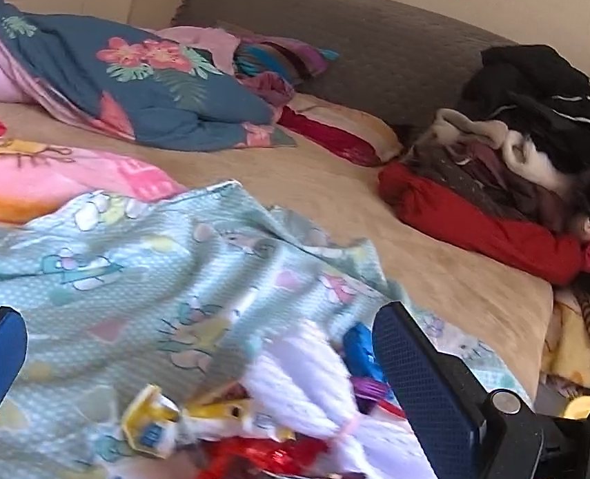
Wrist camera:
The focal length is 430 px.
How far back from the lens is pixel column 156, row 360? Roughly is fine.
0.29 metres.

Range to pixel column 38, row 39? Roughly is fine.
0.77 metres.

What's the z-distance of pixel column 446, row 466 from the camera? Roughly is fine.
0.08 metres.

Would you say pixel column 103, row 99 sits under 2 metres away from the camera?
Yes.

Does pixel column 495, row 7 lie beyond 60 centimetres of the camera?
Yes.

